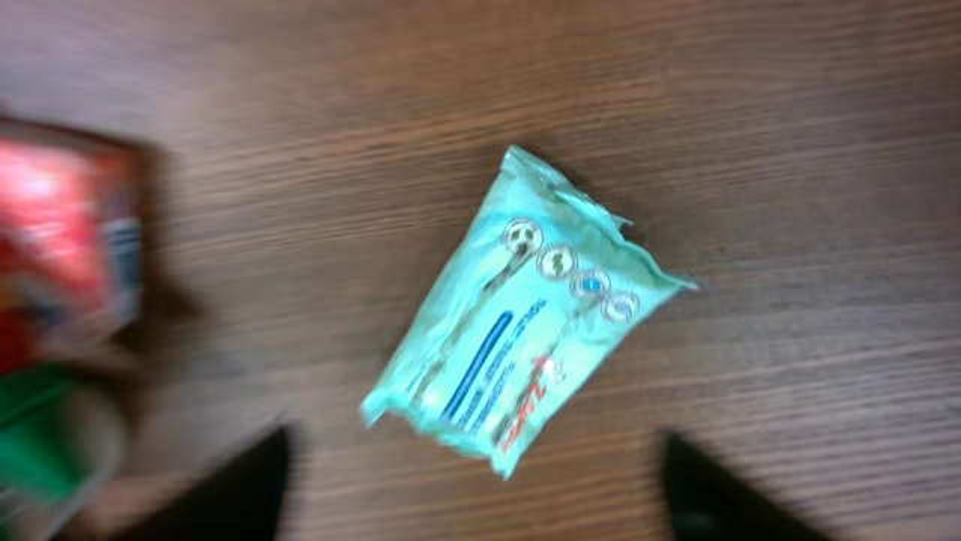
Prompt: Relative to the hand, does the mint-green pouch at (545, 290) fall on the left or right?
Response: right

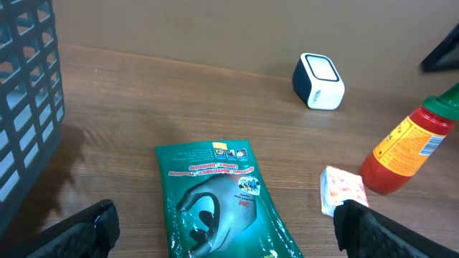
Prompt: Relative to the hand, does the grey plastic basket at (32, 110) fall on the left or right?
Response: left

